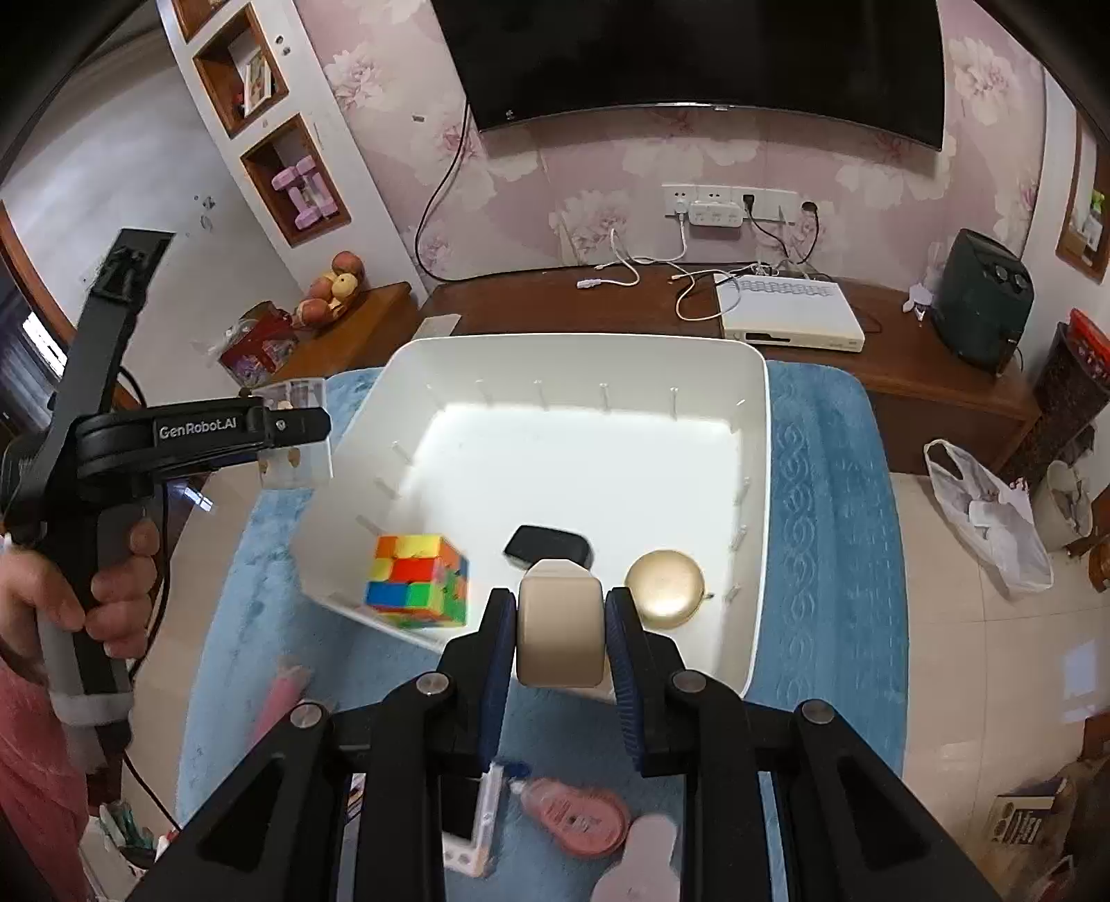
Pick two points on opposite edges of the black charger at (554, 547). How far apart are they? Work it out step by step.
Real size ≈ 6.1 cm
Endpoints: (505, 547), (591, 547)
Apparent size = 591 - 505 = 86 px
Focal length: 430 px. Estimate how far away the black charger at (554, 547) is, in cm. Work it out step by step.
Depth = focal length * real size / apparent size = 430 * 6.1 / 86 = 30.5 cm
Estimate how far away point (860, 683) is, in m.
0.211
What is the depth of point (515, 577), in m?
0.310
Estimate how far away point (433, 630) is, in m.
0.286
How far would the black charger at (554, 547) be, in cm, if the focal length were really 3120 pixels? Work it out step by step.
Depth = focal length * real size / apparent size = 3120 * 6.1 / 86 = 221.3 cm
